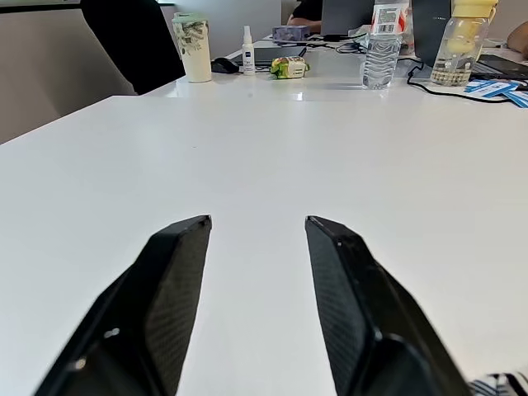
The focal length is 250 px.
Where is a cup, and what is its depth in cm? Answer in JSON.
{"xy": [191, 48], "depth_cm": 65.6}
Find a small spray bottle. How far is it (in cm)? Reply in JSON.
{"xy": [248, 49], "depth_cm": 73.8}
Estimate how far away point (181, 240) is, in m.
0.072
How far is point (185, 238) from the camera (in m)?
0.074
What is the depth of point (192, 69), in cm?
69.6
